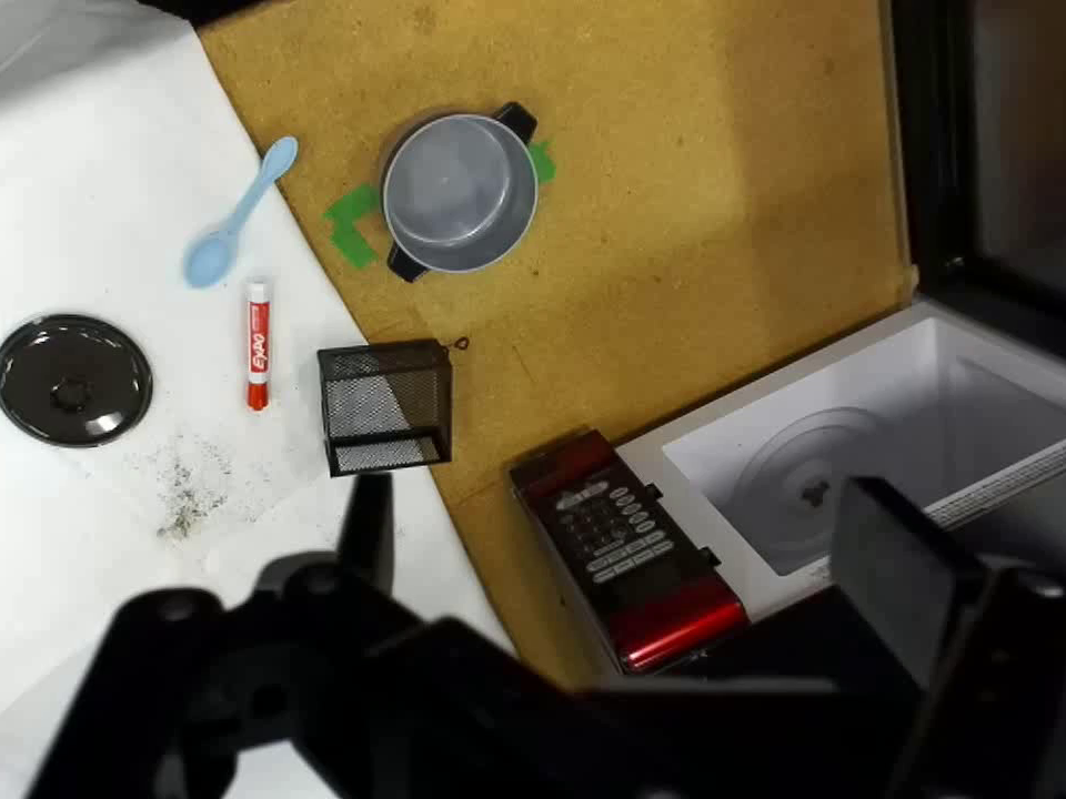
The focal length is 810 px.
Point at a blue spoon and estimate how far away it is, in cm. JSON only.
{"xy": [242, 216], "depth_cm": 65.1}
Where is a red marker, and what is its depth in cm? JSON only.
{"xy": [259, 344], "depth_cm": 69.4}
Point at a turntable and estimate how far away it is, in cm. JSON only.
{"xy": [812, 489], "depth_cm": 93.3}
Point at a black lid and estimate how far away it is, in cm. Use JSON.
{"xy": [73, 381], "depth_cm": 67.0}
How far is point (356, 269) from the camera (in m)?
0.711
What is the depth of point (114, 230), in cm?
63.5
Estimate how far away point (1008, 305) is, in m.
0.807
